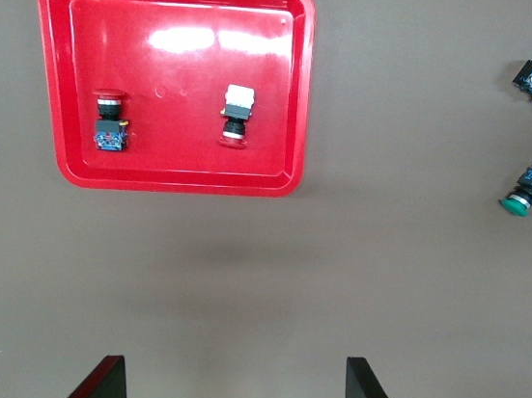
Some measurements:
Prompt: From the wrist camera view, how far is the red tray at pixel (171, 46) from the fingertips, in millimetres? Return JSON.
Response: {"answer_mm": 448}

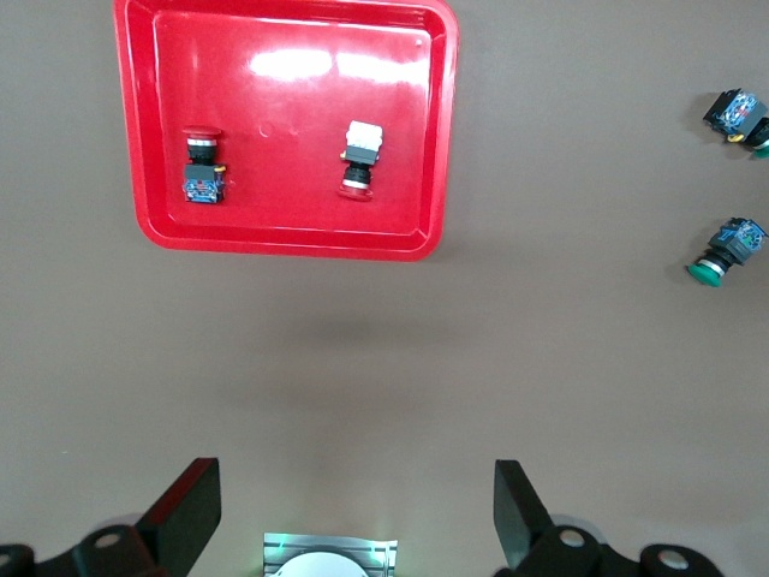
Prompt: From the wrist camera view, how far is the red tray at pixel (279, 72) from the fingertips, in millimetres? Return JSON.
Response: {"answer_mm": 448}

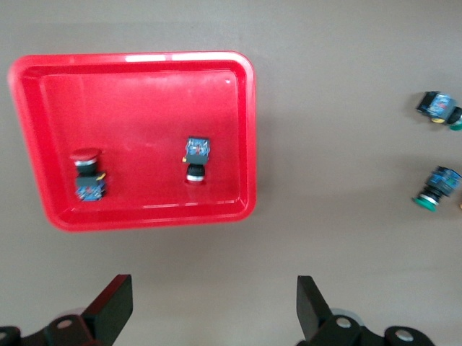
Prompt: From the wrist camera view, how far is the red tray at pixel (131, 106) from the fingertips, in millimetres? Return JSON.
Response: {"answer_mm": 341}

